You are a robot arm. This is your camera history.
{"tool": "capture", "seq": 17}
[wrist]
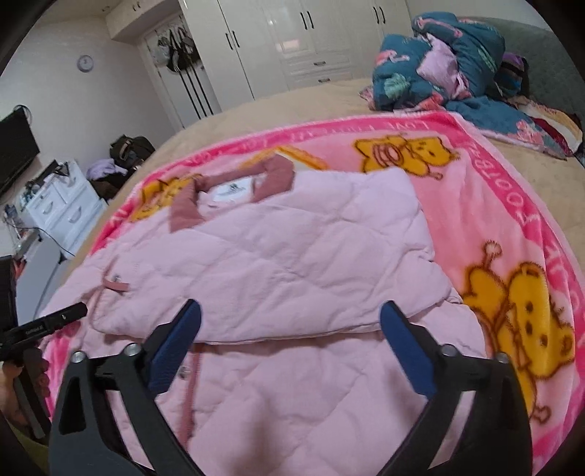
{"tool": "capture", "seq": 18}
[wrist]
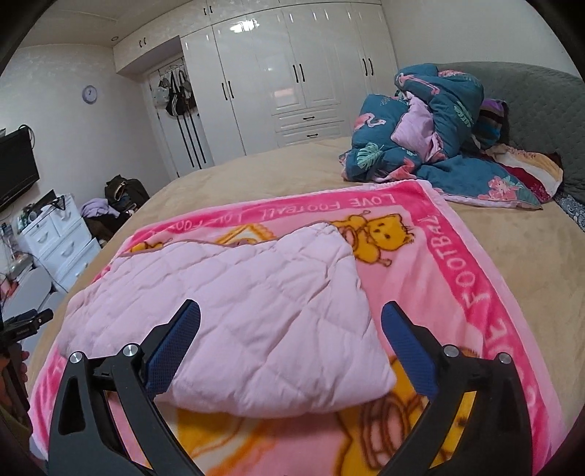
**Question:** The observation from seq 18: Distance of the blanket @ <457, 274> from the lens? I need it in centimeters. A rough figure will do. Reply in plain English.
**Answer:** Roughly 31 centimetres.

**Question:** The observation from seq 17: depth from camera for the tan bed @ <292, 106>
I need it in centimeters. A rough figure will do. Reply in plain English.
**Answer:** I'd estimate 90 centimetres.

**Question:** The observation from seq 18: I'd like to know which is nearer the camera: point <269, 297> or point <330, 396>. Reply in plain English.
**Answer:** It looks like point <330, 396> is nearer.

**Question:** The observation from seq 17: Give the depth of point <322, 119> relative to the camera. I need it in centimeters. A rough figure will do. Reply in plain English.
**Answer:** Roughly 66 centimetres from the viewpoint.

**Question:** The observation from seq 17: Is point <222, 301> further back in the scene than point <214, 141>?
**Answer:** no

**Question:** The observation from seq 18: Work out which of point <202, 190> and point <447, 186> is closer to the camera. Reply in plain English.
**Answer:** Pretty sure it's point <447, 186>.

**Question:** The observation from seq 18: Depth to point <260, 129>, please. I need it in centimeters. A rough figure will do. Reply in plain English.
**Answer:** Its depth is about 228 centimetres.

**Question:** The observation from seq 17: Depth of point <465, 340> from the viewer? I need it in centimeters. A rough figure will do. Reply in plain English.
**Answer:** It's roughly 13 centimetres from the lens.

